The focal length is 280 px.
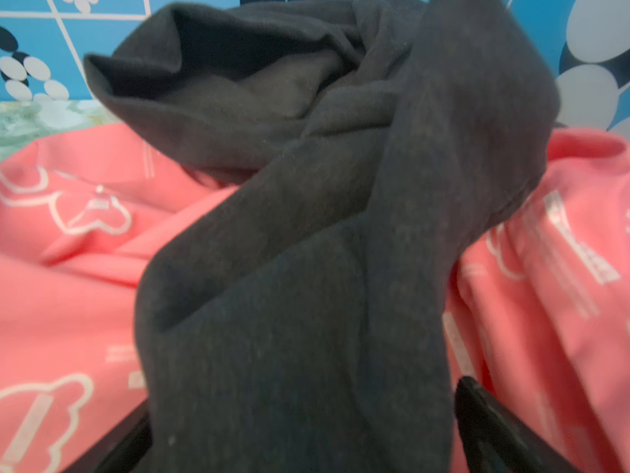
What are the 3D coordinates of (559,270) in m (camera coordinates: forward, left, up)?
(0.095, -0.084, -0.011)

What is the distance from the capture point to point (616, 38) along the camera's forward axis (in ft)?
0.771

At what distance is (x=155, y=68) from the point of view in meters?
0.149

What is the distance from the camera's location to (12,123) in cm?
29.3

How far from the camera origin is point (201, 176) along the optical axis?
6.37 inches

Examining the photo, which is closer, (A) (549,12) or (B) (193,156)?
(B) (193,156)

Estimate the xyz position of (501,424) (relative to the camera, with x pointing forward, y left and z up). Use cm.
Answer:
(6.6, -4.4, -4.2)

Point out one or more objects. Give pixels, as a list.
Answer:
- black garment (307,249)

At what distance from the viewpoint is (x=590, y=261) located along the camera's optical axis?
91 mm

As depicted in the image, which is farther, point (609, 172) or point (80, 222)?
point (80, 222)

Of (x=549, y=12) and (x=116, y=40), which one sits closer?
(x=549, y=12)

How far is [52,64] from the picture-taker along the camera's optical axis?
34.0 centimetres

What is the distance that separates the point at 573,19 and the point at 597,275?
12.61 inches

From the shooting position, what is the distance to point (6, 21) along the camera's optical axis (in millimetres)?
308

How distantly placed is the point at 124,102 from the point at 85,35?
0.311 m

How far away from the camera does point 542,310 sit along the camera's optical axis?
0.103 m

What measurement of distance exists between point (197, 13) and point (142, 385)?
0.597ft

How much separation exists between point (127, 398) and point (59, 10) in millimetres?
416
